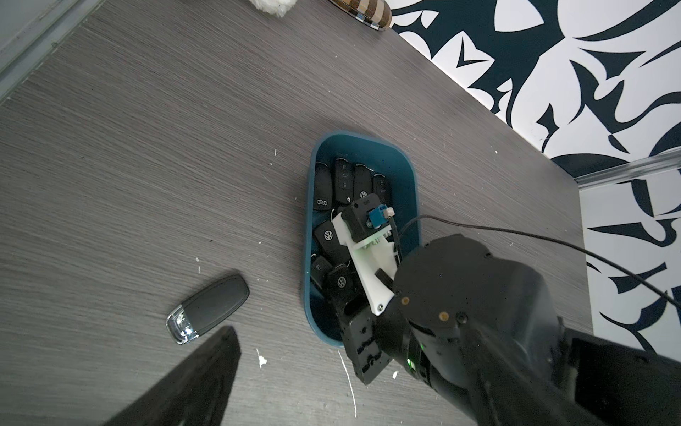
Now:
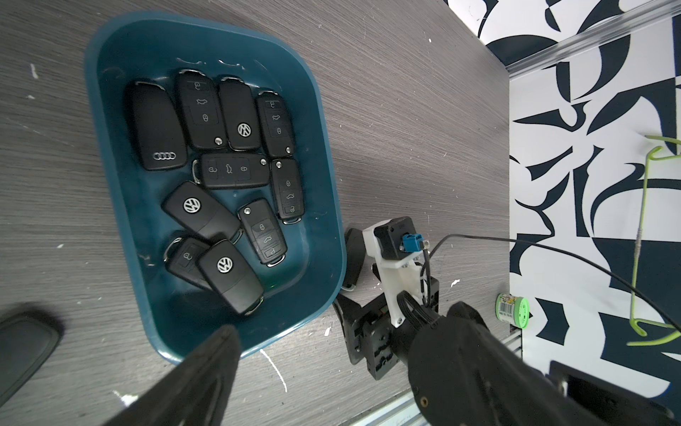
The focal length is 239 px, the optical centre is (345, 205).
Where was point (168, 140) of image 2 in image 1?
[324, 194]
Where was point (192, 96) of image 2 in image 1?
[341, 172]
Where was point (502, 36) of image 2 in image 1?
[566, 152]
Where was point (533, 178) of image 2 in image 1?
[620, 291]
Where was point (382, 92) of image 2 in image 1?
[455, 185]
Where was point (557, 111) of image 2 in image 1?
[639, 224]
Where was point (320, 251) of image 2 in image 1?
hidden
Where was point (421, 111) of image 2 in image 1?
[488, 204]
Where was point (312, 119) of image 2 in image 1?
[408, 194]
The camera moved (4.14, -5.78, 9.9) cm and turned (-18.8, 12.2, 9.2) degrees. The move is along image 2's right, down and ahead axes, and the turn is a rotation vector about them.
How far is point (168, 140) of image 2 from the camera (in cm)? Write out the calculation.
In image 1: (324, 194)
Lens distortion: small
Without the rotation = (324, 194) rotated by (18.8, -12.2, -9.2) degrees = (259, 117)
Disparity in x = 259 - 168 = 91 px
Pixels from centre = 259 - 345 = -86 px
Depth = (focal length · move right - pixels from centre · move ahead) / disparity = (239 · 4.14 - (-86) · 9.9) / 91 = (989.46 - (-851.4)) / 91 = 1840.86 / 91 = 20.2 cm
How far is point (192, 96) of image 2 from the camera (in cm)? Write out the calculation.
In image 1: (341, 172)
Lens distortion: small
Without the rotation = (341, 172) rotated by (18.8, -12.2, -9.2) degrees = (273, 88)
Disparity in x = 273 - 192 = 81 px
Pixels from centre = 273 - 345 = -72 px
Depth = (focal length · move right - pixels from centre · move ahead) / disparity = (239 · 4.14 - (-72) · 9.9) / 81 = (989.46 - (-712.8)) / 81 = 1702.26 / 81 = 21.0 cm
